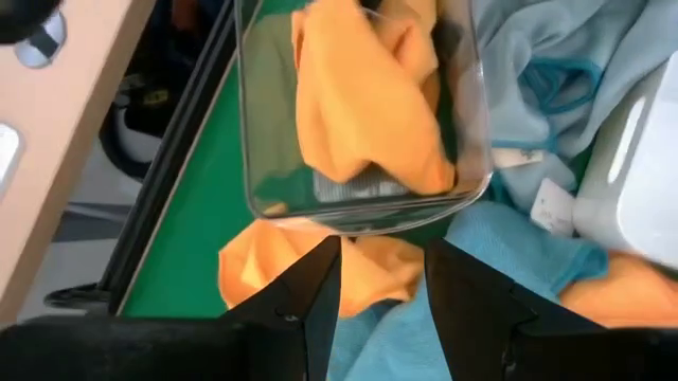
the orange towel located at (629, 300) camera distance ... 0.226 m
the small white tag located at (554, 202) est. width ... 0.030 m
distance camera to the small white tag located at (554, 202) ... 0.254 m
